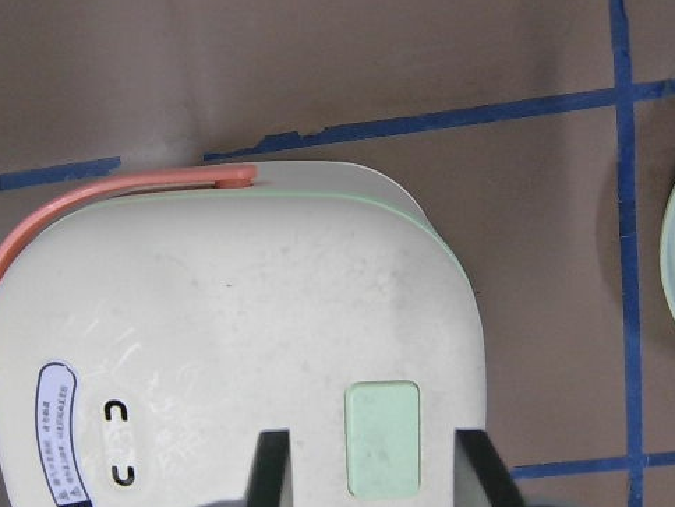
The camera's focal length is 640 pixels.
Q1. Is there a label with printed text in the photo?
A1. Yes, there is one.

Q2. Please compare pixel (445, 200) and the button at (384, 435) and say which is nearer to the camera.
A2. the button at (384, 435)

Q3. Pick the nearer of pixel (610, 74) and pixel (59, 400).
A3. pixel (59, 400)

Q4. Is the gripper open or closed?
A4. The gripper is open.

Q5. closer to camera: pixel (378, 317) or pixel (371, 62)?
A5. pixel (378, 317)

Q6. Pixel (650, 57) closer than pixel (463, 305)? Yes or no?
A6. no

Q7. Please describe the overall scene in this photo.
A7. A white, rounded appliance-like object with a pinkish-red handle and a pale green rectangular panel rests on a brown surface. Strips of blue tape form a grid on the surface, and part of a pale, curved object is visible at the right edge. Two dark gripper fingers extend into view from the bottom.

